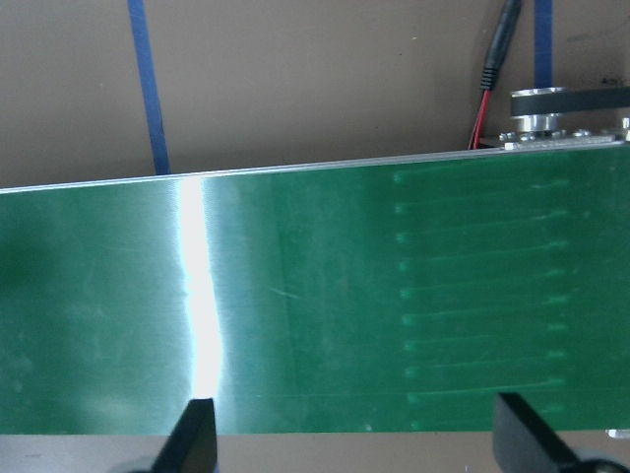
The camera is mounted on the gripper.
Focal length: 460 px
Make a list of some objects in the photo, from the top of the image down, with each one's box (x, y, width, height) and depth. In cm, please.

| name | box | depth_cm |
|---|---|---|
| black power cable | [469, 0, 53, 149] | 26.2 |
| green conveyor belt | [0, 147, 630, 287] | 23.6 |

